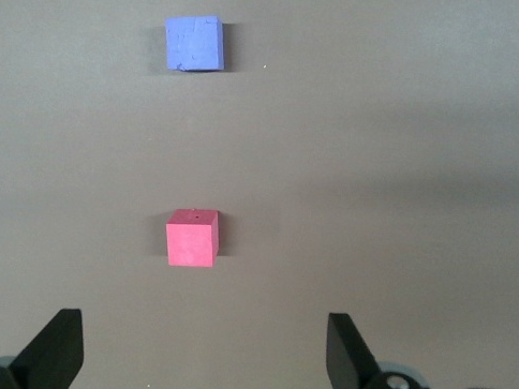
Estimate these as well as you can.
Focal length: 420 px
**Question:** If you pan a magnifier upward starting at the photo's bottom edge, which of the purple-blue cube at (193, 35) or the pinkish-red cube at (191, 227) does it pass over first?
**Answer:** the pinkish-red cube

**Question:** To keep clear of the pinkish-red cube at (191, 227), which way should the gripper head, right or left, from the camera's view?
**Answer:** right

